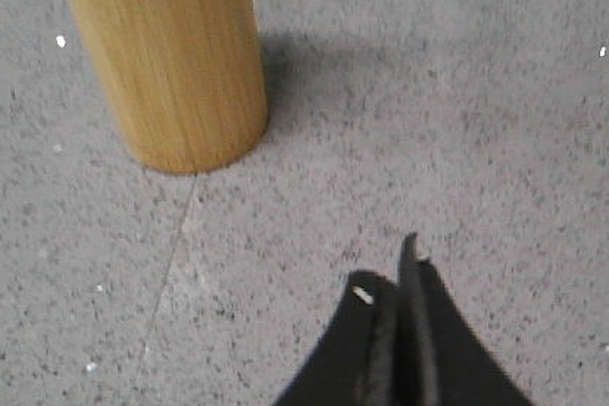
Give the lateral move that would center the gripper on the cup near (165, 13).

For the cup near (165, 13): 0.095 metres to the left.

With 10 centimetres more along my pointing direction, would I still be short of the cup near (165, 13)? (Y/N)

Y.

